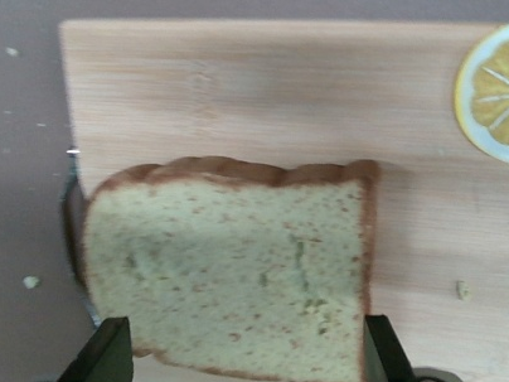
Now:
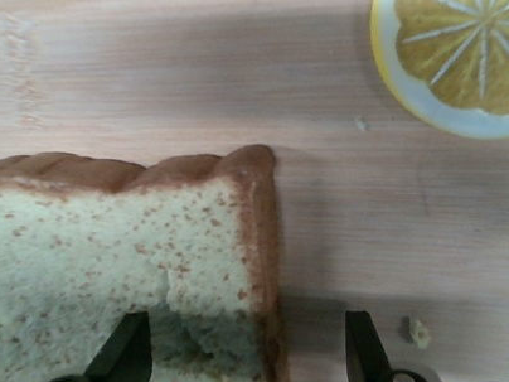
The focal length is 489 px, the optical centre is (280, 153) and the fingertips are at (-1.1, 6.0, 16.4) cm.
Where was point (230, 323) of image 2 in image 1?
[343, 278]
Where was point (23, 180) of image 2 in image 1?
[209, 175]
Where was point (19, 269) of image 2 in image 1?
[192, 236]
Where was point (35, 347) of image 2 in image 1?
[192, 294]
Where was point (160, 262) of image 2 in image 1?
[300, 235]
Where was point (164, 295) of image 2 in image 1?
[298, 258]
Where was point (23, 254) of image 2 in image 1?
[197, 226]
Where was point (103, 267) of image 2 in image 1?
[257, 237]
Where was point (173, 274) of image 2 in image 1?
[308, 243]
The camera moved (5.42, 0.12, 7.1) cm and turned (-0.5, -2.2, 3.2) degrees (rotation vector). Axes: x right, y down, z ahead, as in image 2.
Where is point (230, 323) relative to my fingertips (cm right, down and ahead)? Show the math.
Same point in image 1: (343, 278)
Lens distortion: small
With the camera's turn undone = (343, 278) rotated by (0.5, 2.2, -3.2) degrees = (369, 270)
Shift in x = 369 - 230 = 139 px
Pixels from centre = 369 - 280 = 89 px
Depth = (focal length · move right - pixels from centre · move ahead) / shift = (489 · 5.42 - 89 · 7.1) / 139 = (2650.38 - 631.9) / 139 = 2018.48 / 139 = 14.5 cm
Right of the camera = (x - centre x) · depth / focal length = (230 - 280) · 14.5 / 489 = -1.5 cm
Down from the camera = (y - centre y) · depth / focal length = (323 - 153) · 14.5 / 489 = 5.0 cm
Offset = (right, down, depth) - fingertips = (-1.5, 5.0, 14.5) - (-1.1, 6.0, 16.4) = (-0.4, -1.0, -1.9) cm
Between the fingers? maybe
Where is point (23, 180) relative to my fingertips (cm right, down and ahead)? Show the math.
Same point in image 1: (209, 175)
Lens distortion: small
With the camera's turn undone = (209, 175) rotated by (0.5, 2.2, -3.2) degrees = (229, 174)
Shift in x = 229 - 23 = 206 px
Pixels from centre = 229 - 280 = -51 px
Depth = (focal length · move right - pixels from centre · move ahead) / shift = (489 · 5.42 - (-51) · 7.1) / 206 = (2650.38 - (-362.1)) / 206 = 3012.48 / 206 = 14.6 cm
Right of the camera = (x - centre x) · depth / focal length = (23 - 280) · 14.6 / 489 = -7.7 cm
Down from the camera = (y - centre y) · depth / focal length = (180 - 153) · 14.6 / 489 = 0.8 cm
Offset = (right, down, depth) - fingertips = (-7.7, 0.8, 14.6) - (-1.1, 6.0, 16.4) = (-6.6, -5.2, -1.8) cm
Between the fingers? no
